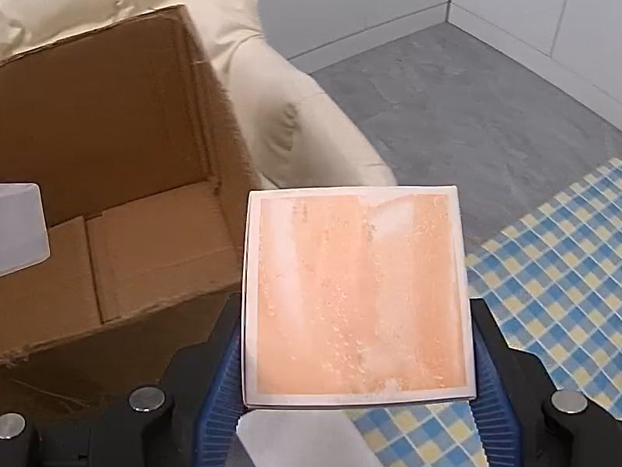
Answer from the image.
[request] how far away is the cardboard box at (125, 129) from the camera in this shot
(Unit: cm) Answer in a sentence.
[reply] The depth is 42.7 cm.
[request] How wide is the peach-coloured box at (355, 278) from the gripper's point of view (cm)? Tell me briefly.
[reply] Something like 4.9 cm.
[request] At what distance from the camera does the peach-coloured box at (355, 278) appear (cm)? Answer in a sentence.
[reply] That's 10.4 cm.
